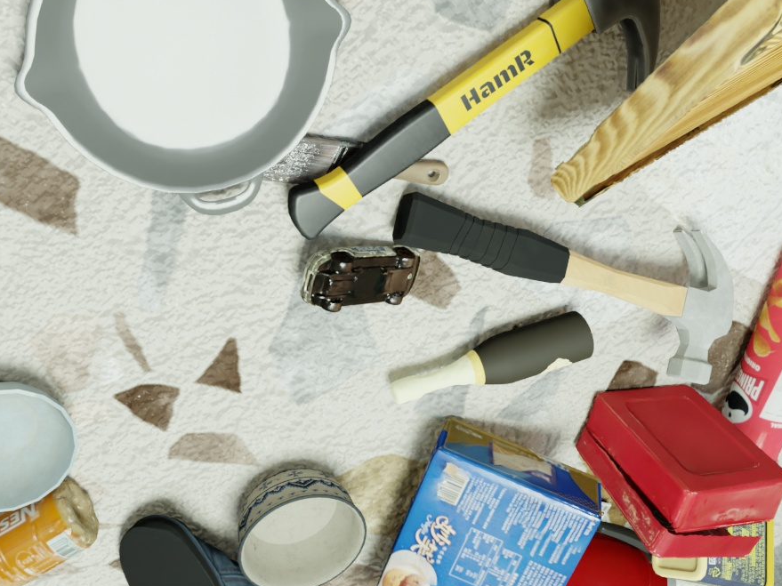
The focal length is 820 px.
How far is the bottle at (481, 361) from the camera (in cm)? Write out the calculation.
Opposite edges: (393, 396), (590, 330)
Physical size across the view ≈ 18.5 cm
Size in pixels = √((590 − 393)² + (396 − 330)²) = 208 px
Depth = focal length × physical size ÷ size in pixels = 820 × 18.5 ÷ 208 = 72.9 cm
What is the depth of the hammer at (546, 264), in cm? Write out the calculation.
Opposite edges: (406, 193), (714, 342)
Physical size across the view ≈ 28.9 cm
Size in pixels = √((714 − 406)² + (342 − 193)²) = 342 px
Depth = focal length × physical size ÷ size in pixels = 820 × 28.9 ÷ 342 = 69.3 cm
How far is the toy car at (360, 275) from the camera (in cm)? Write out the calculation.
Opposite edges: (303, 282), (416, 275)
Physical size across the view ≈ 9.1 cm
Size in pixels = √((416 − 303)² + (282 − 275)²) = 113 px
Depth = focal length × physical size ÷ size in pixels = 820 × 9.1 ÷ 113 = 66.0 cm
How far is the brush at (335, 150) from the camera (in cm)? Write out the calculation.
Opposite edges: (263, 174), (448, 175)
Physical size across the view ≈ 13.9 cm
Size in pixels = √((448 − 263)² + (175 − 174)²) = 185 px
Depth = focal length × physical size ÷ size in pixels = 820 × 13.9 ÷ 185 = 61.6 cm
